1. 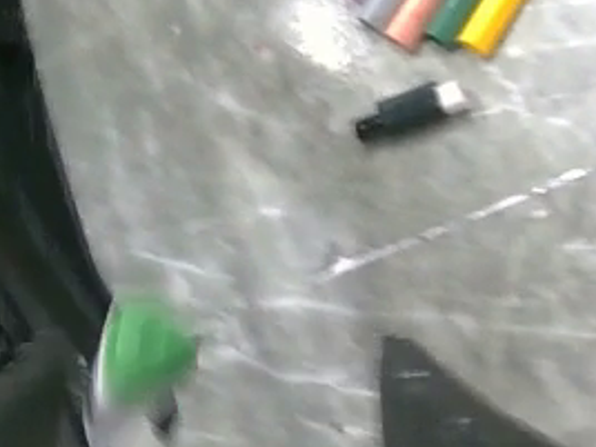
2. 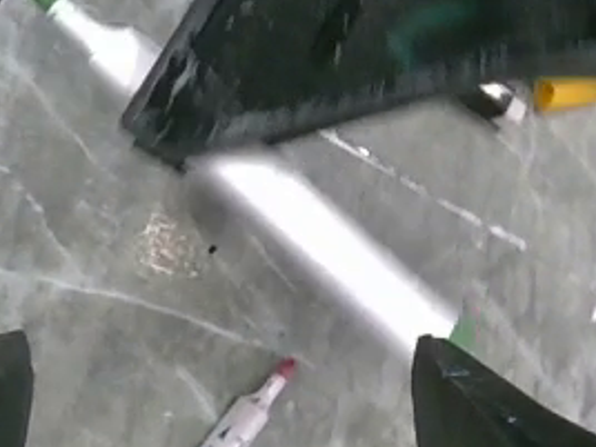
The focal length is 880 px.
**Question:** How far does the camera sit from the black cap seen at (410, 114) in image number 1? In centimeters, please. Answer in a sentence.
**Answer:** From the lens, the black cap seen at (410, 114) in image number 1 is about 31.9 centimeters away.

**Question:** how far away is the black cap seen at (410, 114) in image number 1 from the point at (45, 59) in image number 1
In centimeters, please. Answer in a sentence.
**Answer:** The black cap seen at (410, 114) in image number 1 lies at a distance from the point at (45, 59) in image number 1 of about 18.4 centimeters.

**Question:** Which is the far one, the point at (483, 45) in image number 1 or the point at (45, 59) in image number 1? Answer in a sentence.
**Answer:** Out of the point at (483, 45) in image number 1 and the point at (45, 59) in image number 1, the one further from the camera is the point at (45, 59) in image number 1.

